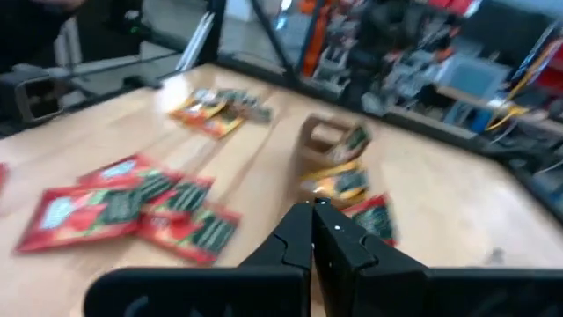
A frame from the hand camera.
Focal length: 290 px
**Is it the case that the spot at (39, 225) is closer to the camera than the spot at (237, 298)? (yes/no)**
no

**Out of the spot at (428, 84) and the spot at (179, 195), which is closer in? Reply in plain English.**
the spot at (179, 195)

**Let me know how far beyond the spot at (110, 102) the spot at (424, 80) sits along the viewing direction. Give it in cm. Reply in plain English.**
Looks like 159.3 centimetres.

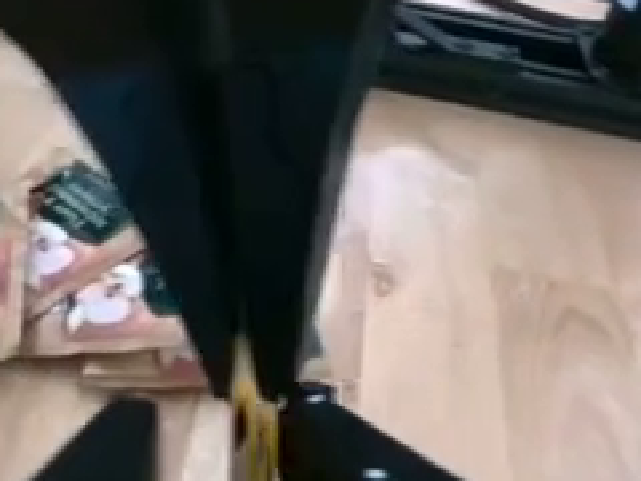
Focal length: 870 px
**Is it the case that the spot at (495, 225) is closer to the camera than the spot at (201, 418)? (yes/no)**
no

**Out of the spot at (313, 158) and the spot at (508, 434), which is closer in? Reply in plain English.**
the spot at (313, 158)

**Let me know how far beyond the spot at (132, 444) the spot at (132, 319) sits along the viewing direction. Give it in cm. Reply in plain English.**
Looks like 18.0 centimetres.

